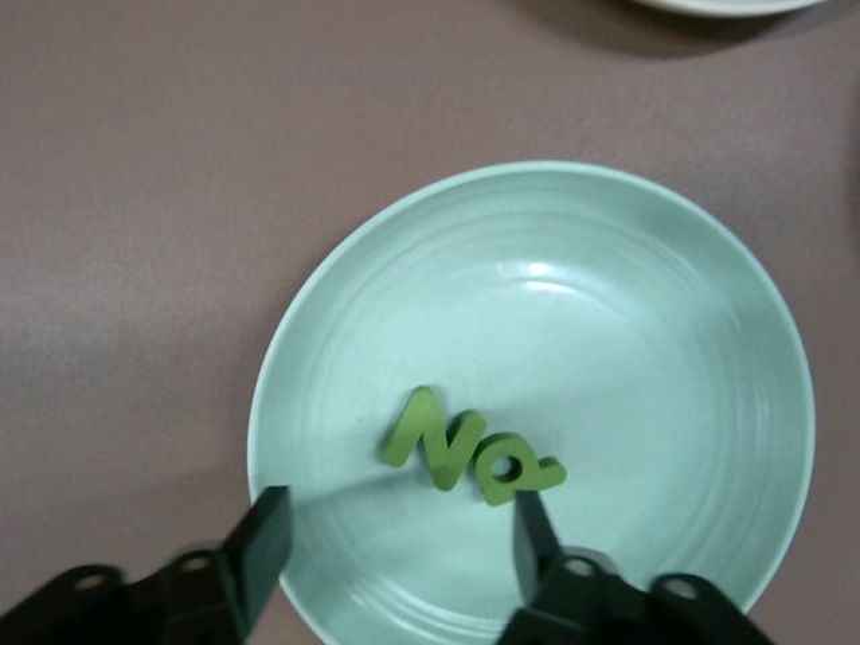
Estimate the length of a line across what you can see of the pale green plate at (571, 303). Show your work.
Real size ≈ 19.1 cm
Edge pixels: (251, 436), (805, 362)
Apparent size = √((805 - 251)² + (436 - 362)²) = 559 px
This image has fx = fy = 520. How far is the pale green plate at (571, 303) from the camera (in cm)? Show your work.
Depth = focal length · real size / apparent size = 520 · 19.1 / 559 = 17.8 cm
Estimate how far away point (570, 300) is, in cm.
19.6
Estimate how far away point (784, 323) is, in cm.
17.9
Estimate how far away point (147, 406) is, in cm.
19.3
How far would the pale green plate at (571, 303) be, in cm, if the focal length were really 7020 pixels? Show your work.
Depth = focal length · real size / apparent size = 7020 · 19.1 / 559 = 239.9 cm
